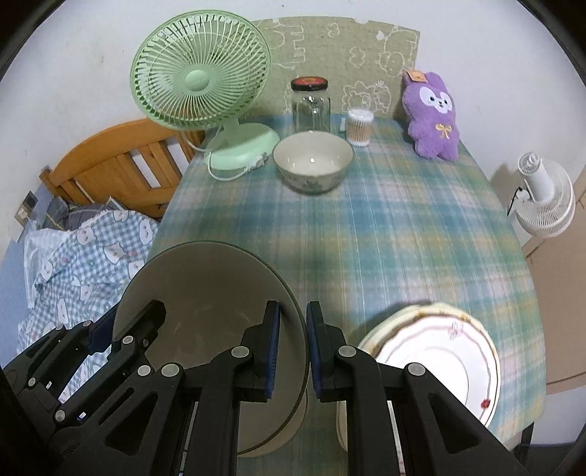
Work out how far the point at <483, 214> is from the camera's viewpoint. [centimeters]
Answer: 31.6 centimeters
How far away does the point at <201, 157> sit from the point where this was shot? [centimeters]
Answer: 46.3 centimeters
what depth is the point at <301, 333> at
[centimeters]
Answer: 9.9 centimeters
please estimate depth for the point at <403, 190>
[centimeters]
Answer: 35.8 centimeters
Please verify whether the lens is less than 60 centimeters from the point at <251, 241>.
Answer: yes
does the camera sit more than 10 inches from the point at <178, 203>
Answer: yes
